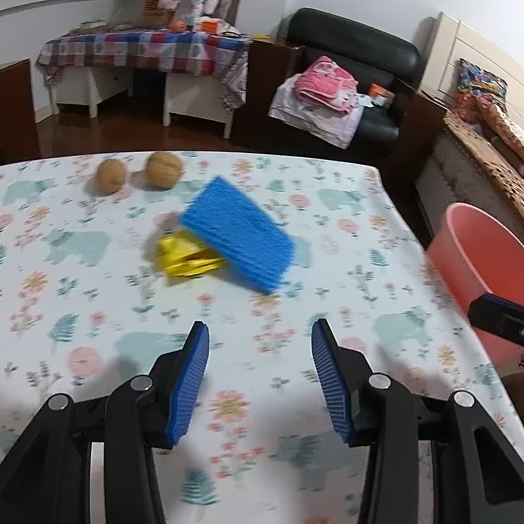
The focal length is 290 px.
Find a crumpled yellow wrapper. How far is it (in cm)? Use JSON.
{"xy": [184, 258], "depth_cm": 20.5}
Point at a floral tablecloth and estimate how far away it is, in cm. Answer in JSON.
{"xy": [28, 312], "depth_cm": 15.7}
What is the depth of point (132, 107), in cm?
157.1
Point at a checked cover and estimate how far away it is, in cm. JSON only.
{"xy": [152, 50], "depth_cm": 108.0}
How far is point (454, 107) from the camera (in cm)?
129.0
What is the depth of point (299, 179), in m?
0.334
